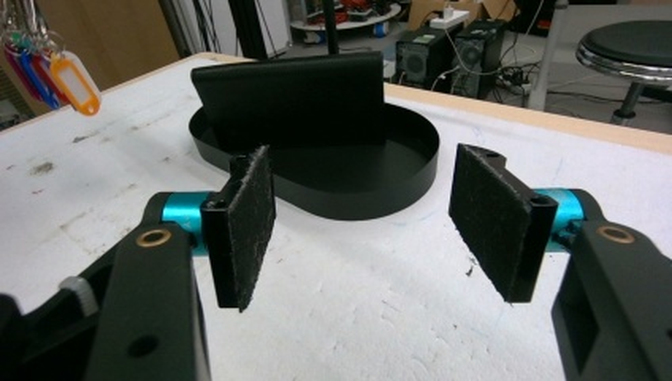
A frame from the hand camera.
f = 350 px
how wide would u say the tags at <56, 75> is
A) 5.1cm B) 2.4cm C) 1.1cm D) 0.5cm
B
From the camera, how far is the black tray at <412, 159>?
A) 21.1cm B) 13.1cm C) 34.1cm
C
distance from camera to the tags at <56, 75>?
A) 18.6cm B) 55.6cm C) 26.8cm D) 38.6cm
C
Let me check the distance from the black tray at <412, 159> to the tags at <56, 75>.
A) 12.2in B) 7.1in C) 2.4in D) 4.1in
A
